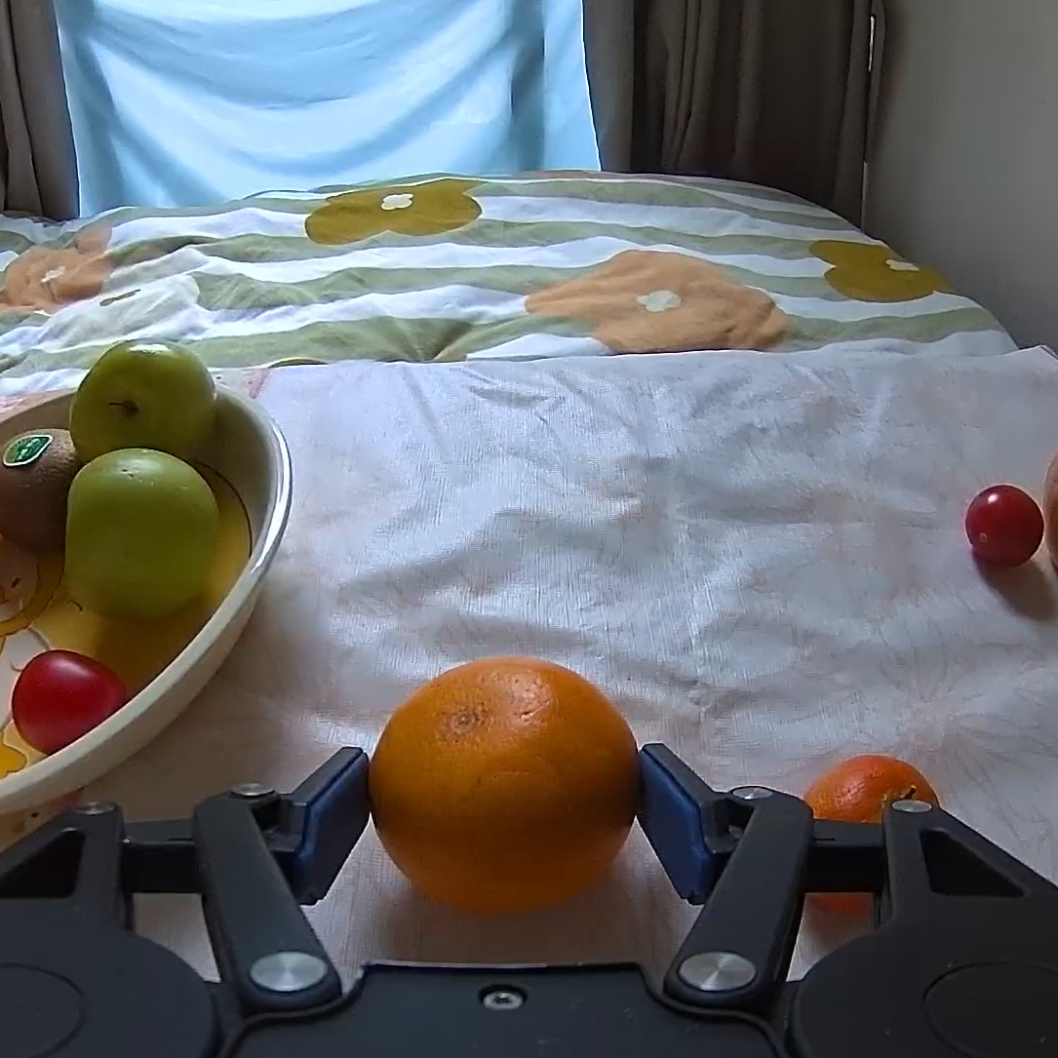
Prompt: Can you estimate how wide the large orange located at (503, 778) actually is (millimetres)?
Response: ~52 mm

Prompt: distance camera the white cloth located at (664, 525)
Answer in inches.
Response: ~9.4 in

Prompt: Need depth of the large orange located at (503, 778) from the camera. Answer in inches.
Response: ~5.0 in

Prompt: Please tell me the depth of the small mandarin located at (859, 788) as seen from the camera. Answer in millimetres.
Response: ~144 mm

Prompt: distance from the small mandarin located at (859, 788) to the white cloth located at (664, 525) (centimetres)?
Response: ~11.9 cm

